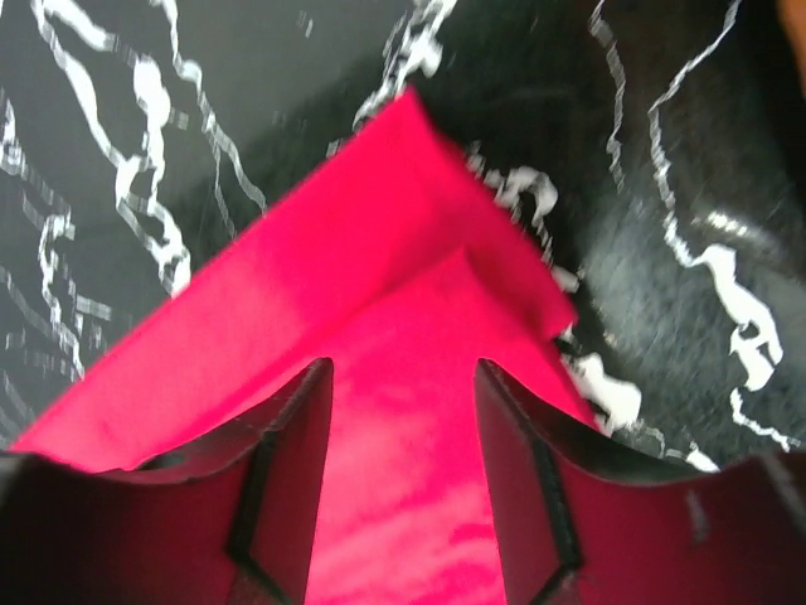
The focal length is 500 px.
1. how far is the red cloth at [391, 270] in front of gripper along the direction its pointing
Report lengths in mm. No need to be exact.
42
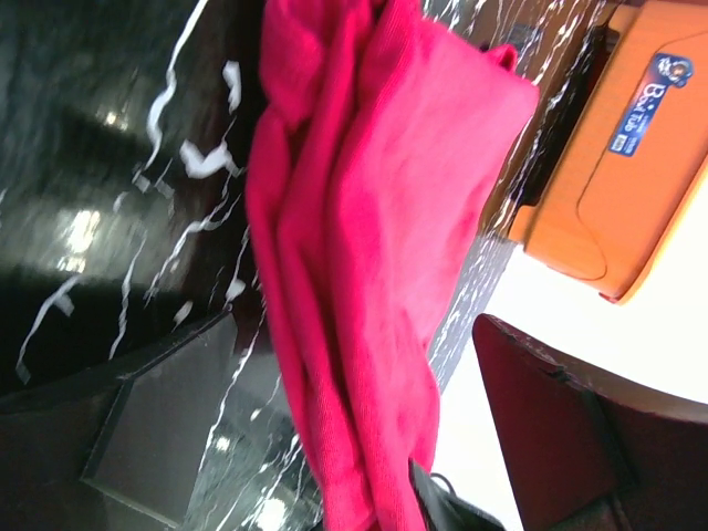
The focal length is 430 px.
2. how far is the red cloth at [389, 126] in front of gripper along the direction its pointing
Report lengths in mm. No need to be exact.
32
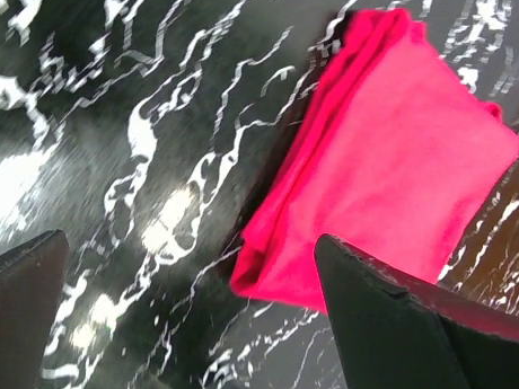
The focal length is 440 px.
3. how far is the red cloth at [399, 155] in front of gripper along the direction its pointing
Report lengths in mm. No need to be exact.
145
